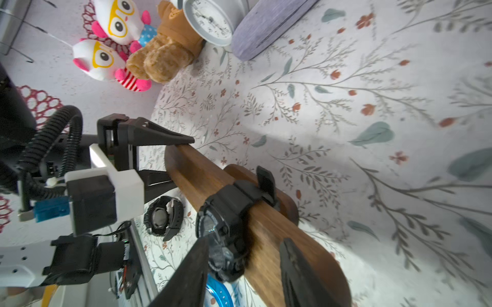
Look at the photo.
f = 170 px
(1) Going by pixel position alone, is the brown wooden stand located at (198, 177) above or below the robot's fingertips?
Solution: above
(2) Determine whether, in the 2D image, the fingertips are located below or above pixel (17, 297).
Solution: above
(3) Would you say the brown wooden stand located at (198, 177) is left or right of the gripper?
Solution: left
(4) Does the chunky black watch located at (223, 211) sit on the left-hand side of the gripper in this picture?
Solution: yes
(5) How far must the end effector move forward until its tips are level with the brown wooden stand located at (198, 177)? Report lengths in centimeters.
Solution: roughly 8.4 cm
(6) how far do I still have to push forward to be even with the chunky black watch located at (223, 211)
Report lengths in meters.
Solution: roughly 0.028 m
